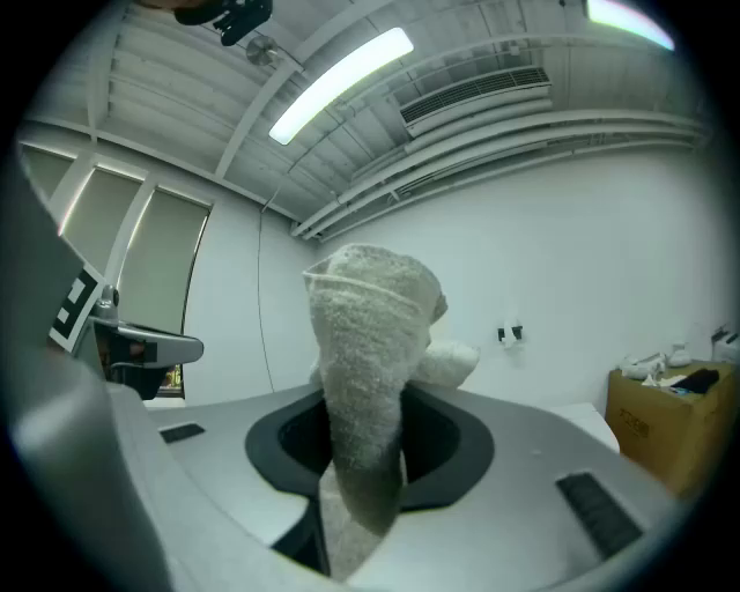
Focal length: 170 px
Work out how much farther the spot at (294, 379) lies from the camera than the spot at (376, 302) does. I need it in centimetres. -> ~191 cm
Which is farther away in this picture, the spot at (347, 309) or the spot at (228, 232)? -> The spot at (228, 232)
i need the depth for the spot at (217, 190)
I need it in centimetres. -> ~159 cm
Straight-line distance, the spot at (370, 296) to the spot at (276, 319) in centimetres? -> ~230 cm
